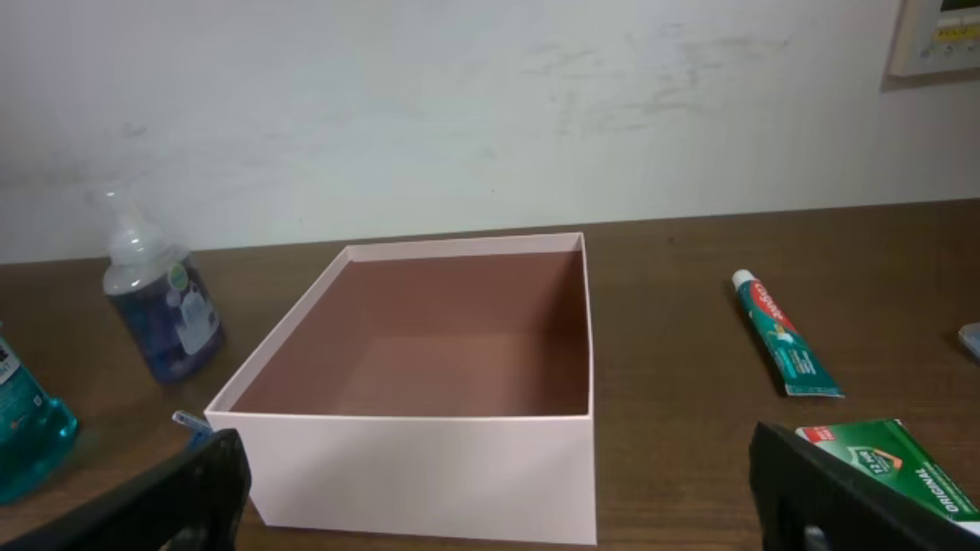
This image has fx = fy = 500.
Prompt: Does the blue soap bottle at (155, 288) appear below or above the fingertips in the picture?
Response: In the picture, the blue soap bottle at (155, 288) is above the fingertips.

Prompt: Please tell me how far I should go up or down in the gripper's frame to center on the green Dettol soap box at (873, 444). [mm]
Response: Shift 115 mm down.

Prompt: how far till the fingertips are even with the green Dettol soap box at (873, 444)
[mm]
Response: Approximately 125 mm.

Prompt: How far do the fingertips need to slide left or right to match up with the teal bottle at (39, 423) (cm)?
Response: 32.1 cm to the left, more or less.

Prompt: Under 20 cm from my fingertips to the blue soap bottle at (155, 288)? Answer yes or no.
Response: No.

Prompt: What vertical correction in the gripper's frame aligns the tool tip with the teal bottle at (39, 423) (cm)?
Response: The TCP, moving up or down in the gripper's own frame to center on the teal bottle at (39, 423), needs to go 17.2 cm down.

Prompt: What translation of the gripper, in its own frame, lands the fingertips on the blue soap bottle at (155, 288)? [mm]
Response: It's 273 mm to the left, 108 mm down and 289 mm forward in the gripper's frame.

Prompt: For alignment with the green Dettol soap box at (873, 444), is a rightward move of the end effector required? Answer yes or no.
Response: Yes.

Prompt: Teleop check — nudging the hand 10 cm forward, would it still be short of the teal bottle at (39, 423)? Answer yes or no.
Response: Yes.

